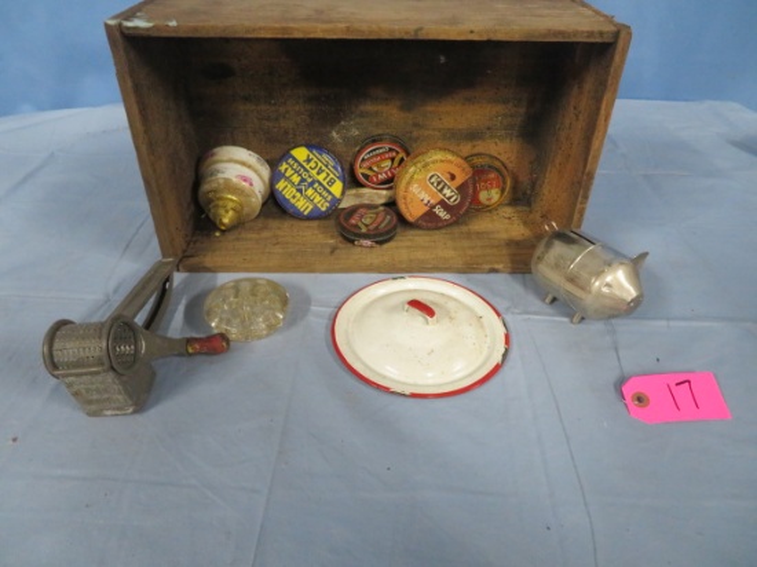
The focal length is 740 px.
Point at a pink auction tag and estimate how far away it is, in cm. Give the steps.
Position in the image: (675, 398)
Edge pixels: (624, 395), (724, 399)
Size in the image = √((724 − 624)² + (399 − 395)²) = 100 px
True size ≈ 9.5 cm
Distance = focal length × true size ÷ size in the image = 740 × 9.5 ÷ 100 = 70.3 cm
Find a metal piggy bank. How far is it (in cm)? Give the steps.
Position in the image: (588, 275)
Edge pixels: (534, 252), (642, 300)
Size in the image = √((642 − 534)² + (300 − 252)²) = 118 px
True size ≈ 11.6 cm
Distance = focal length × true size ÷ size in the image = 740 × 11.6 ÷ 118 = 72.7 cm
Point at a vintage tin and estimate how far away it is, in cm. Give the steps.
Position in the image: (434, 189)
Edge pixels: (405, 219), (464, 158)
Size in the image = √((464 − 405)² + (219 − 158)²) = 85 px
True size ≈ 10.1 cm
Distance = focal length × true size ÷ size in the image = 740 × 10.1 ÷ 85 = 87.9 cm
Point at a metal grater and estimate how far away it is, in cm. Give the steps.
Position in the image: (120, 348)
Edge pixels: (65, 386), (169, 300)
Size in the image = √((169 − 65)² + (386 − 300)²) = 135 px
True size ≈ 11.8 cm
Distance = focal length × true size ÷ size in the image = 740 × 11.8 ÷ 135 = 64.7 cm
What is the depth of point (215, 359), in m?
0.725
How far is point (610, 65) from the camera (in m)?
0.722
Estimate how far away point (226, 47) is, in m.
0.859
